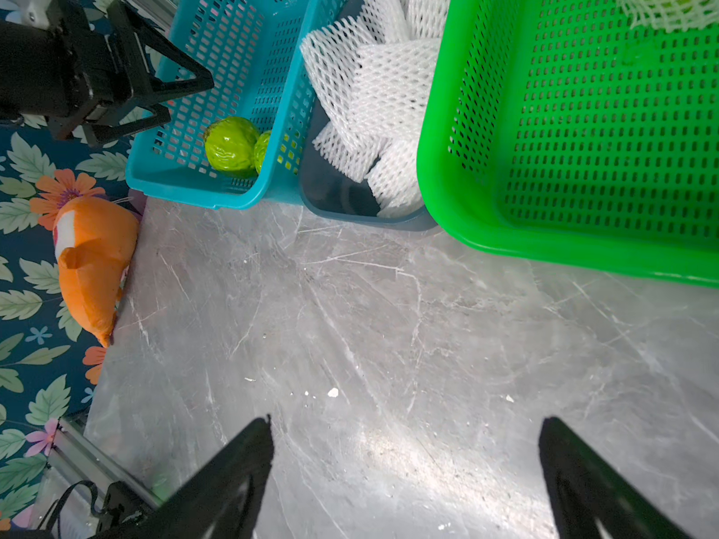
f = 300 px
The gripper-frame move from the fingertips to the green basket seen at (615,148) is 17 centimeters right, 6 centimeters up and 20 centimeters forward.
